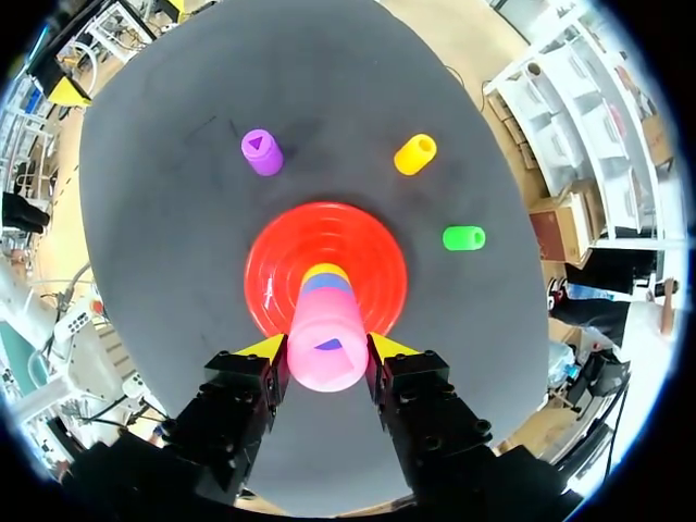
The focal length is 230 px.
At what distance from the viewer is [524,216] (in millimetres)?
255

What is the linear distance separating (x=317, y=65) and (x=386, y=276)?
0.28 m

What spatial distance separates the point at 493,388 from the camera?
0.27 m

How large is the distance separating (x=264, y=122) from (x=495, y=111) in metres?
1.50

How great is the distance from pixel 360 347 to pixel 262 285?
0.494ft

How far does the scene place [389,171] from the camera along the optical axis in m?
0.24

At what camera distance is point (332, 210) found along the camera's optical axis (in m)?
0.22

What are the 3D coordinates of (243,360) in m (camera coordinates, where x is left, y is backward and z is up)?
(0.037, -0.081, -0.043)

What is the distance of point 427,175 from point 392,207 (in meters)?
0.06

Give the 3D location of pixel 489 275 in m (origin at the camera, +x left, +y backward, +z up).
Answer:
(-0.206, -0.256, -0.029)

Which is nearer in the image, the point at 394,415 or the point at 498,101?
the point at 394,415

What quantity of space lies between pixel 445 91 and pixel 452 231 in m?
0.21

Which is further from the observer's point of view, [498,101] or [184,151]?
[498,101]

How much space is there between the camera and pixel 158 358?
0.798 ft

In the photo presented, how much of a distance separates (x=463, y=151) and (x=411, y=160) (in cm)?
10.3

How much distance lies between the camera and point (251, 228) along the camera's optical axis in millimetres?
240

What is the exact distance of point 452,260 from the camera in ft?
0.83

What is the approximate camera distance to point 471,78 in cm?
95.4

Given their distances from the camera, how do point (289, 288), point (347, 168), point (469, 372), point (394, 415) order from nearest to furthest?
point (394, 415) → point (289, 288) → point (347, 168) → point (469, 372)

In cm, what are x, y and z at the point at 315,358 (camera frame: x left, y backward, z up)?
(0.9, -9.8, -4.8)

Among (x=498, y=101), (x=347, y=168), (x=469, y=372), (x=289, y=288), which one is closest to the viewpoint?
(x=289, y=288)

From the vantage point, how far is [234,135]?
0.763 ft

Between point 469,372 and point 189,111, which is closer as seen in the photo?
point 189,111
